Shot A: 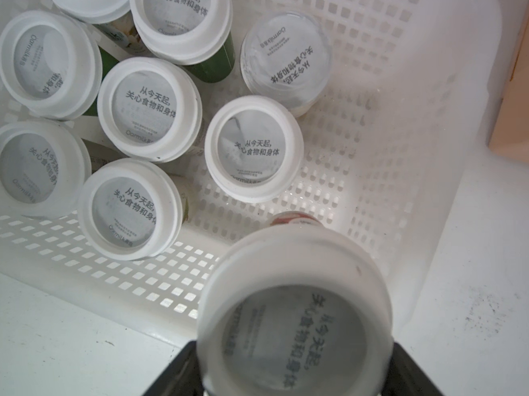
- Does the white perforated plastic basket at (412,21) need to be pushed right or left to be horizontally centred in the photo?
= left
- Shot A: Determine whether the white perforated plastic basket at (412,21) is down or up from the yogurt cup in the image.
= up
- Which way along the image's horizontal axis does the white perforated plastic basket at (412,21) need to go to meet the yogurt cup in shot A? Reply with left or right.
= left
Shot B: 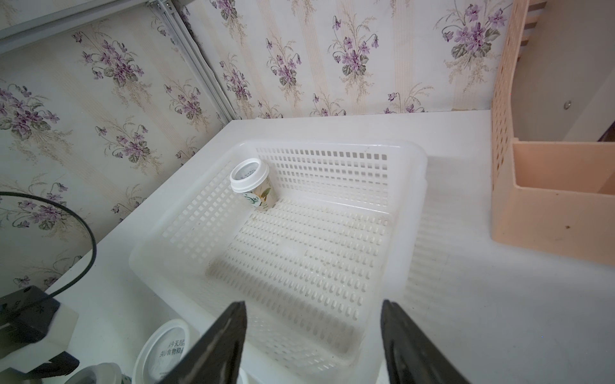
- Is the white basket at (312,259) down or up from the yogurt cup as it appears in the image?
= down
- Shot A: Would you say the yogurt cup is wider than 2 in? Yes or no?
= Yes.
